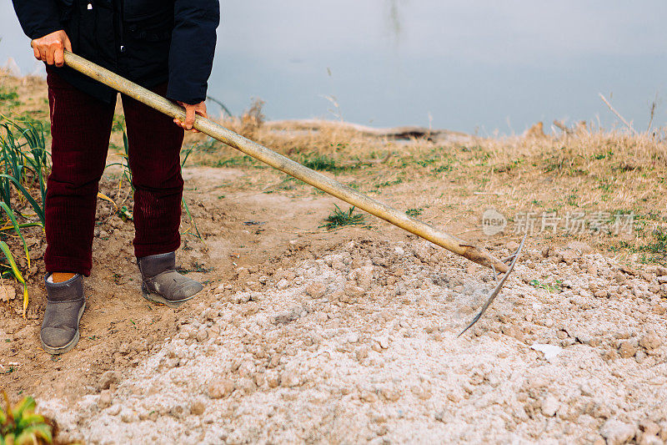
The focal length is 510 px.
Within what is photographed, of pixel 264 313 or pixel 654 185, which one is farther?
pixel 654 185

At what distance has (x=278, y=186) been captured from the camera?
5133mm

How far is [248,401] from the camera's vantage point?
1.81m

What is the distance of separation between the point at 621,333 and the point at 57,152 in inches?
101

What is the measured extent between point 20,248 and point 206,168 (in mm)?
3259

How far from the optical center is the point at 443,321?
223 cm

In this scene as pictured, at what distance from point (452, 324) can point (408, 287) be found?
36 centimetres

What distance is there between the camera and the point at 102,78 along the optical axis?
2.11 metres

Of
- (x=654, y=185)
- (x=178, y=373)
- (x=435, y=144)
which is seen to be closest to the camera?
(x=178, y=373)

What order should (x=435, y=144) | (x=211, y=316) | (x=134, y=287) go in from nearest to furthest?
(x=211, y=316) → (x=134, y=287) → (x=435, y=144)

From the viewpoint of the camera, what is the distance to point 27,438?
1.51 meters

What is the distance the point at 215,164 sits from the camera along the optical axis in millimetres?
6246

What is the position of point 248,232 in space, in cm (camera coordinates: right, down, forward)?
(-64, 7, 380)

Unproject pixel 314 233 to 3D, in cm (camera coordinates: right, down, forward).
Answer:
(-13, 8, 365)

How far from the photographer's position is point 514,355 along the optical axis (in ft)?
6.68

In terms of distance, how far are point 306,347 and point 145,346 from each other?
73 cm

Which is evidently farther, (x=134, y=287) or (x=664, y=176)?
(x=664, y=176)

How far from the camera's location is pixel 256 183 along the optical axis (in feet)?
17.4

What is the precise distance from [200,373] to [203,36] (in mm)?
1372

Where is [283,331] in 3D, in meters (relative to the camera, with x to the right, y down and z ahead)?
(-0.21, 0.46, 2.17)

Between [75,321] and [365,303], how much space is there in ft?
4.50

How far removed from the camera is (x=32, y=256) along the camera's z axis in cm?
286

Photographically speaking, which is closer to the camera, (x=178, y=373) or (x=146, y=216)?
(x=178, y=373)
